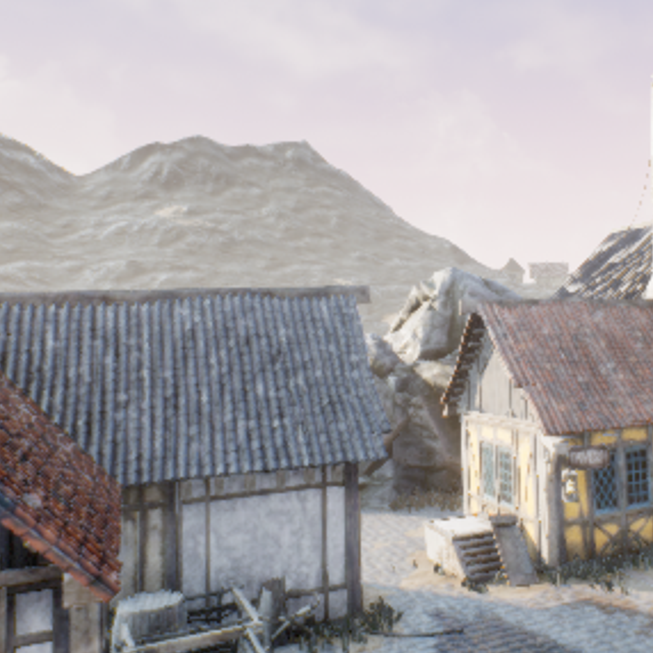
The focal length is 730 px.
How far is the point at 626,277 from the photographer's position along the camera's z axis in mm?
22261

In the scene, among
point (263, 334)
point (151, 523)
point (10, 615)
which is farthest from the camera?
point (263, 334)

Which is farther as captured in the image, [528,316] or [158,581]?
[528,316]

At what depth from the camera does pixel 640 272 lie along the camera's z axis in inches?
855

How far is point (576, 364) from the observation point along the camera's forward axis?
16293 mm

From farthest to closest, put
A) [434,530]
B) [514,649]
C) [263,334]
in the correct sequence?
[434,530], [263,334], [514,649]

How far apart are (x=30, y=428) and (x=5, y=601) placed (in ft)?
10.9

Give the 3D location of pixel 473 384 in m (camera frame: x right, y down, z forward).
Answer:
(3.83, 1.45, 18.29)

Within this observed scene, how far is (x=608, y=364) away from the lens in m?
16.2

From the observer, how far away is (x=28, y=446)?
367 inches

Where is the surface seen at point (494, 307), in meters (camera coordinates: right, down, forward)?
(4.07, -0.47, 16.98)

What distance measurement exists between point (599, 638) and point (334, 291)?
8.03 meters

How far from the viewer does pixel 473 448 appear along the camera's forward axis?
1834cm

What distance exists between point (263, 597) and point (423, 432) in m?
11.9

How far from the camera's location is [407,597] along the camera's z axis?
14.7m

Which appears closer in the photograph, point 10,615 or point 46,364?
point 10,615

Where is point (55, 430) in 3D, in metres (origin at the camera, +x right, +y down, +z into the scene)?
(-3.83, 1.47, 11.88)

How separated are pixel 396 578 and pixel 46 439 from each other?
8.29 meters

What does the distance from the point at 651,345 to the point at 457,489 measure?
8259 mm

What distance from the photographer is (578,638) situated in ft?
39.2

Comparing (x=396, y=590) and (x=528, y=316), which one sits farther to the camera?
(x=528, y=316)

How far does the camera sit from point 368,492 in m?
22.9

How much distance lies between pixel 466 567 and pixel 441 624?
230 centimetres
